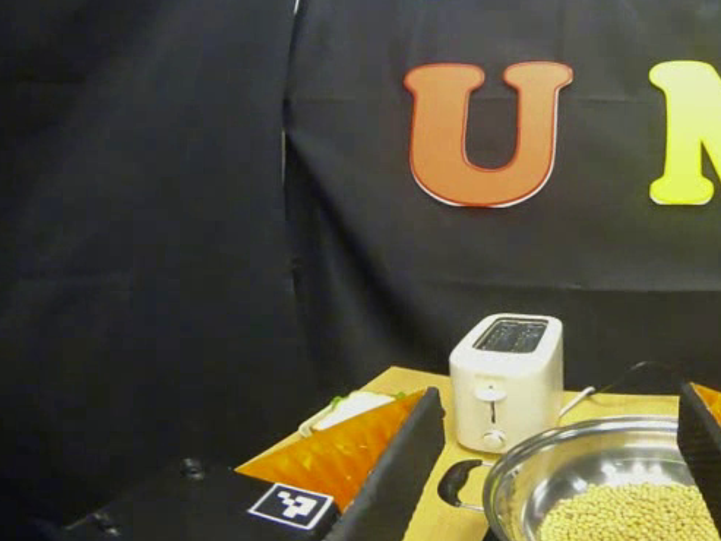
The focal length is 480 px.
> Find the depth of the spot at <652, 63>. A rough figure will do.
60 cm.
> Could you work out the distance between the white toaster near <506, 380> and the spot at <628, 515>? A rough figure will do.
22 cm.
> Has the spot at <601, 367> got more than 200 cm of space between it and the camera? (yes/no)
No.
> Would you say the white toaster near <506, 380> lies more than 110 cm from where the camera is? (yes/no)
No.
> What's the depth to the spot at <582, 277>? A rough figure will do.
73 cm.
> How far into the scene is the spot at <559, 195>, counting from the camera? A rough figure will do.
72 cm.
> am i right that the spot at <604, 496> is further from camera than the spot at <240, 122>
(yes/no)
No.
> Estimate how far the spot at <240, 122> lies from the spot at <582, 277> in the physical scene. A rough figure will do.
69 cm.
